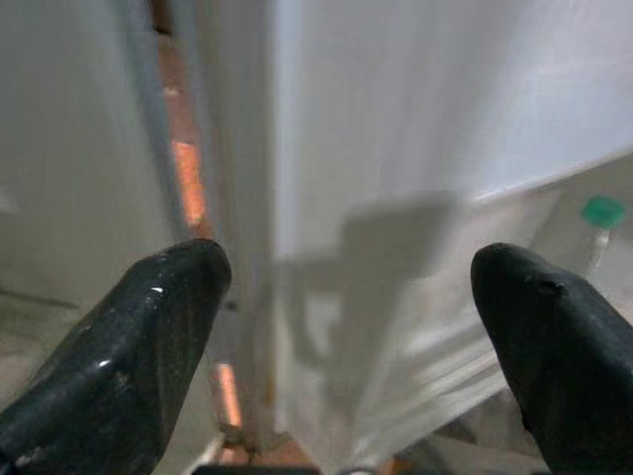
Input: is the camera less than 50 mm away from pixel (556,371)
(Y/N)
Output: N.
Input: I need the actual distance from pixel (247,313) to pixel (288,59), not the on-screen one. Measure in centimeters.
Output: Around 16.8 cm, point to point.
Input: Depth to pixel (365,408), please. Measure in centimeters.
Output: Looks like 26.4 cm.
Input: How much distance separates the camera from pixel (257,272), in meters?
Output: The camera is 0.232 m from pixel (257,272).
